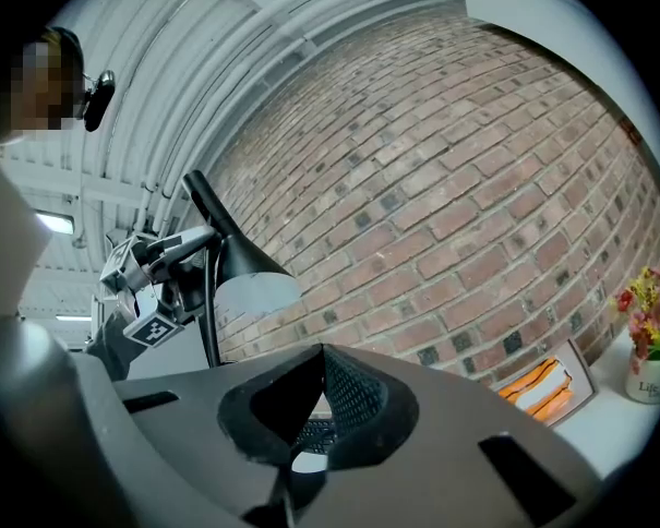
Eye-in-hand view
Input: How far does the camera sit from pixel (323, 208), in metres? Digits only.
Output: 0.463
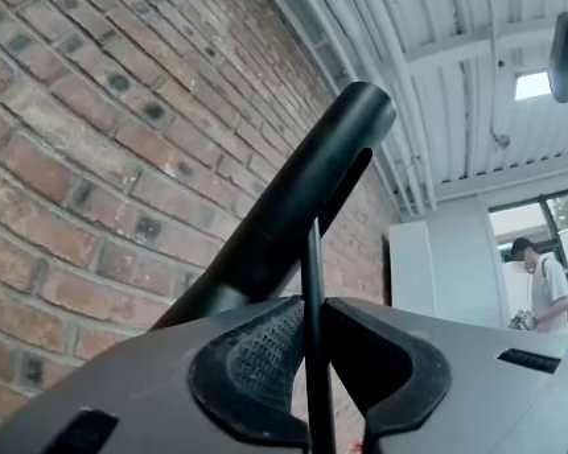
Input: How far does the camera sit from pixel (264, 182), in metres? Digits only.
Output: 0.485
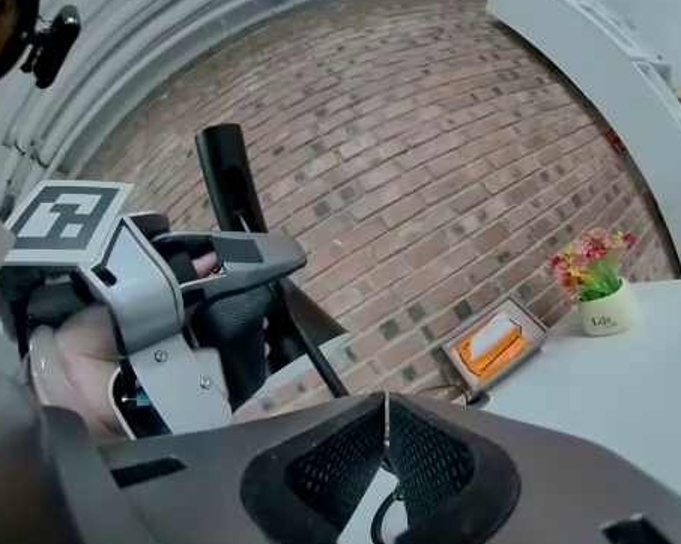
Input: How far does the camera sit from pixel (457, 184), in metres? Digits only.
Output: 0.537
